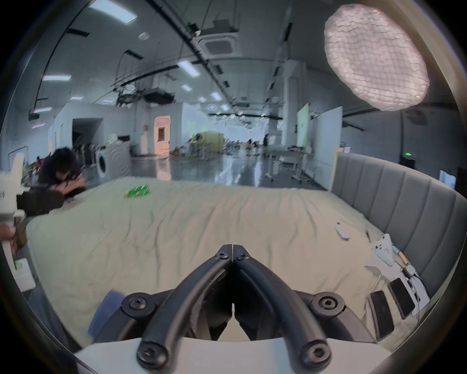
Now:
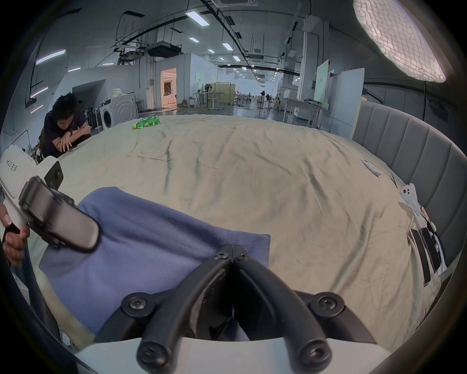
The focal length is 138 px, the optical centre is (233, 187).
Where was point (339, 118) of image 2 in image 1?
[323, 160]
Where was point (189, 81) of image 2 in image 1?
[181, 130]
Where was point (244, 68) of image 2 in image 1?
[231, 116]
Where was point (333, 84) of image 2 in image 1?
[314, 126]
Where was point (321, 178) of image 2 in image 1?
[278, 268]
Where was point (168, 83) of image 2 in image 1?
[162, 129]
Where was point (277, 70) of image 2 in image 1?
[263, 116]
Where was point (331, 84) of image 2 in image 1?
[312, 127]
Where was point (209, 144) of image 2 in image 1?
[188, 237]
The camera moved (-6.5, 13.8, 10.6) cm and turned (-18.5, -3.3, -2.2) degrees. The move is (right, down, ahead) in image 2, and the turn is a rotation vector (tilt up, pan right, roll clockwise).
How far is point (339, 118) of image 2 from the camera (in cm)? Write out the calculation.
In image 1: (323, 160)
Lens distortion: too large to triangulate
Depth by eye ≈ 220.5 cm
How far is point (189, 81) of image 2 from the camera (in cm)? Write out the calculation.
In image 1: (181, 130)
Lens distortion: too large to triangulate
Depth by eye ≈ 510.8 cm
